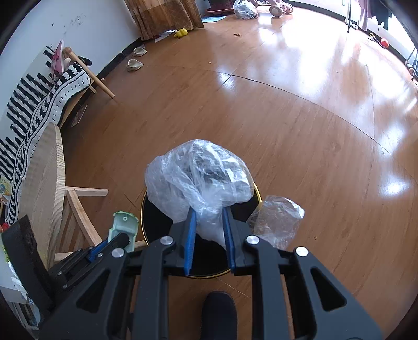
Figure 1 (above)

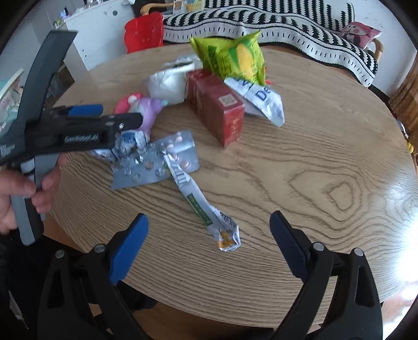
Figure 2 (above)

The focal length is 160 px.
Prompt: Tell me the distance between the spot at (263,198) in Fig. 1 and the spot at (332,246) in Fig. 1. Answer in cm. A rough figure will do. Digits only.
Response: 31

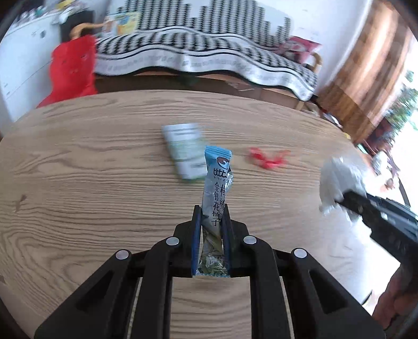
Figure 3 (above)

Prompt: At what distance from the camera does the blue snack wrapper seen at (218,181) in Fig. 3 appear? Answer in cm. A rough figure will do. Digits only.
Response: 11

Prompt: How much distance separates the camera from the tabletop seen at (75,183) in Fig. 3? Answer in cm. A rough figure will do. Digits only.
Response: 17

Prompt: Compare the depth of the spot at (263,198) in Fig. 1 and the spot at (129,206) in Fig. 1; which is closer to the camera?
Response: spot at (263,198) in Fig. 1

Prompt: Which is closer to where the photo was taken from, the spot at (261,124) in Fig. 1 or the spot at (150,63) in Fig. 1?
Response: spot at (261,124) in Fig. 1

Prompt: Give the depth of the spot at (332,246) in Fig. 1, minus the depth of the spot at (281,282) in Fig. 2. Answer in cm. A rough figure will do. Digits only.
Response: 27

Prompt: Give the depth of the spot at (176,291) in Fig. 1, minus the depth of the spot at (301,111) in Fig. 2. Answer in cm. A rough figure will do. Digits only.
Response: 26

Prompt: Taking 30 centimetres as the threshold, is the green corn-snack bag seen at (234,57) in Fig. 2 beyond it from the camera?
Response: nope

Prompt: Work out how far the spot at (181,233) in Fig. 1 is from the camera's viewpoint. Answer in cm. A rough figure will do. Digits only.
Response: 9

